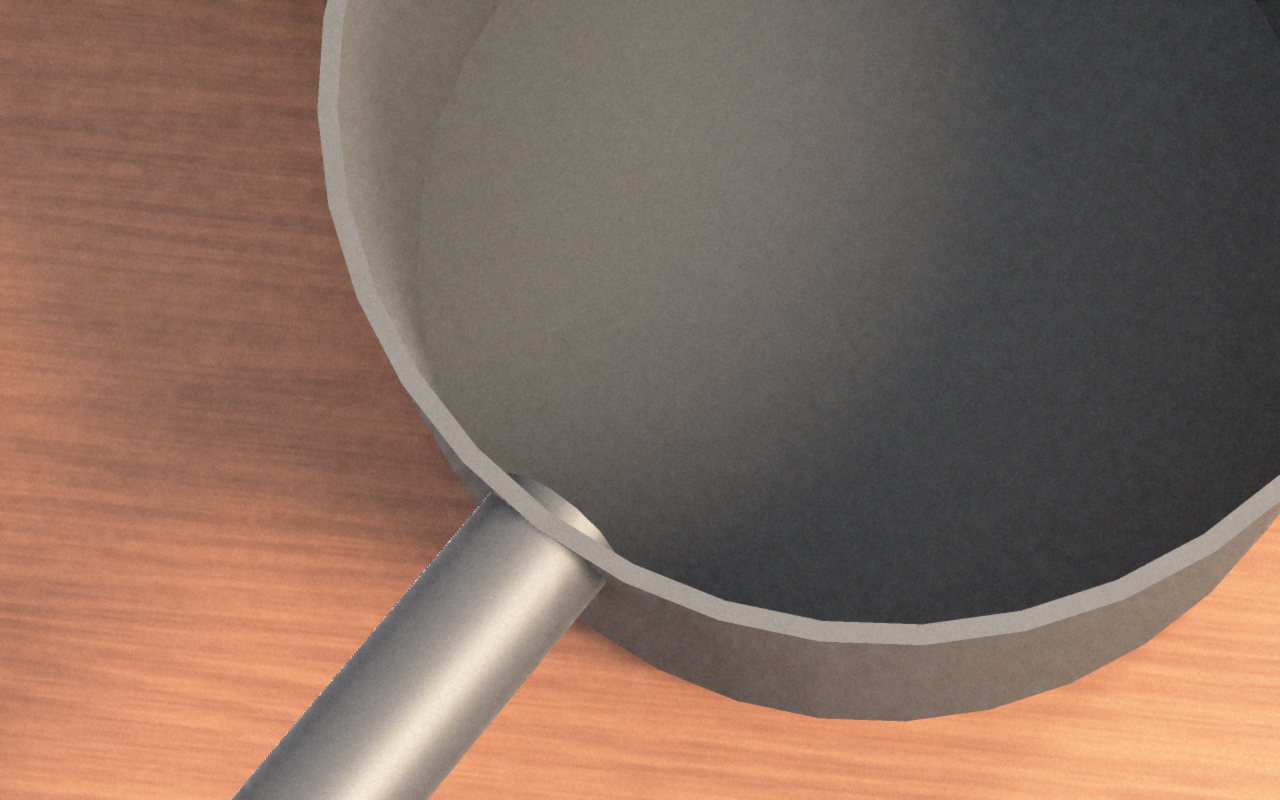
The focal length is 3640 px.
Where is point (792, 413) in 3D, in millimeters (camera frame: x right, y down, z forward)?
(26, 2, 622)

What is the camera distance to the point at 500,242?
0.631m

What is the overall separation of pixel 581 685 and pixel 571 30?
116 millimetres

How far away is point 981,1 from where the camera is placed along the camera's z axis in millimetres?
637

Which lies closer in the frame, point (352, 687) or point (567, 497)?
point (352, 687)

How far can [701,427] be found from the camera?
2.040 ft

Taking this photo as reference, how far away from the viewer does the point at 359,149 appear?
22.19 inches

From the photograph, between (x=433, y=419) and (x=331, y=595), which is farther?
(x=331, y=595)

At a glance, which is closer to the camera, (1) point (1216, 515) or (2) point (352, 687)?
(2) point (352, 687)

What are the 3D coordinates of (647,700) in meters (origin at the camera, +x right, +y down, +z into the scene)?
(0.001, 0.051, 0.616)

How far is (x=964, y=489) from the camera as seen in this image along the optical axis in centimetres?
61.7

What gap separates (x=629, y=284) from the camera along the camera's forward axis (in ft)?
2.061

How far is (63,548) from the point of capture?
62.6 cm

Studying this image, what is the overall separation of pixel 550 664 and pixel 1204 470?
0.116 metres

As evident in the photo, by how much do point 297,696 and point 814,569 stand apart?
0.297ft

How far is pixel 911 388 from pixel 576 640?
72 millimetres

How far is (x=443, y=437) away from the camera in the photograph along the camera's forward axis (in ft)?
1.740

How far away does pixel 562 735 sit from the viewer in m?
0.615

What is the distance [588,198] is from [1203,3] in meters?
0.113

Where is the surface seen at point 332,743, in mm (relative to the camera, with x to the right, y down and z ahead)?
(-43, 48, 513)

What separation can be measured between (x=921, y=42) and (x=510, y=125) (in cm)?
7.3
